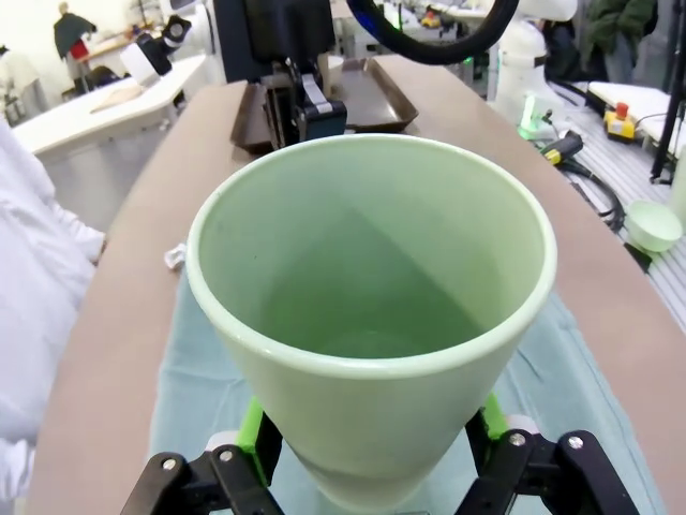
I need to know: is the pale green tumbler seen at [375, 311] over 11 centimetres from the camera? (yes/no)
yes
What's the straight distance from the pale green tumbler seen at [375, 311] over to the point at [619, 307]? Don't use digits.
twenty-eight centimetres
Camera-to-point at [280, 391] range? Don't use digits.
seven centimetres
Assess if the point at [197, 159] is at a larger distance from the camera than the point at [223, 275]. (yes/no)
yes
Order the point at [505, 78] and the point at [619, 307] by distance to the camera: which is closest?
the point at [619, 307]
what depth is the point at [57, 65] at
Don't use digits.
three hundred forty-eight centimetres
